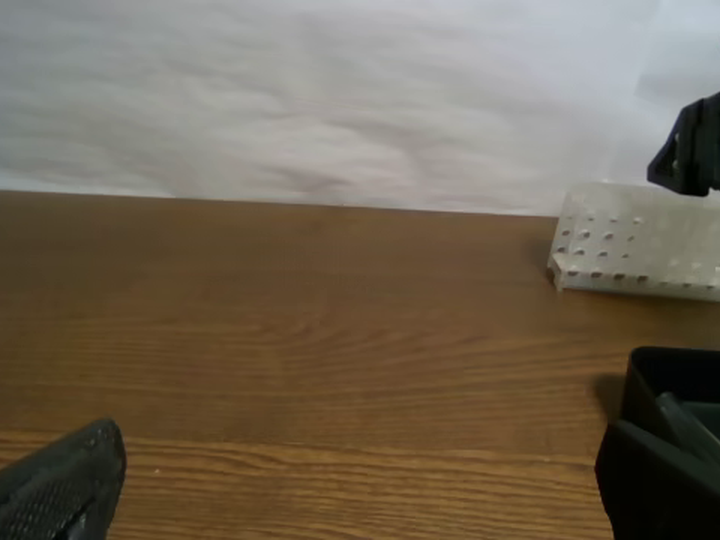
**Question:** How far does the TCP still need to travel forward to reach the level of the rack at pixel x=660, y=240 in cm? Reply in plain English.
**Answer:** Estimated 34.7 centimeters.

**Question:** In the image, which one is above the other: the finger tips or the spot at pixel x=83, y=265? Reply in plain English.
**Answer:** In the image, the spot at pixel x=83, y=265 is above the finger tips.

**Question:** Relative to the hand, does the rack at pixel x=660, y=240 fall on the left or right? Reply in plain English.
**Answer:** Right, that's it.

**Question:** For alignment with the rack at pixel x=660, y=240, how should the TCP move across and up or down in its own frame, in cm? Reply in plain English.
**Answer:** Go 26.8 centimeters to the right and 9.8 centimeters down.

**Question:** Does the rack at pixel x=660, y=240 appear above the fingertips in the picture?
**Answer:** Yes.

